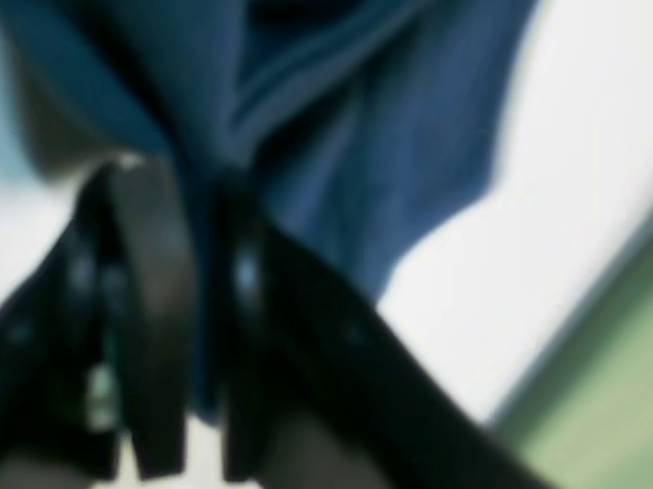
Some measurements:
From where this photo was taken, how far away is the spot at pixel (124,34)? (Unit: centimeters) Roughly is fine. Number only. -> 11
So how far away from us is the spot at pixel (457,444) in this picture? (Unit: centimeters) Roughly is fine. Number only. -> 7
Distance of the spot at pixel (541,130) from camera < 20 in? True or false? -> true
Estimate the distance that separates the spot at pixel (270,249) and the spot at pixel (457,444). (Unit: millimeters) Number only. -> 37
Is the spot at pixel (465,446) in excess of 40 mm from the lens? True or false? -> true
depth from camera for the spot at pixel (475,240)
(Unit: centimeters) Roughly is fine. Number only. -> 21
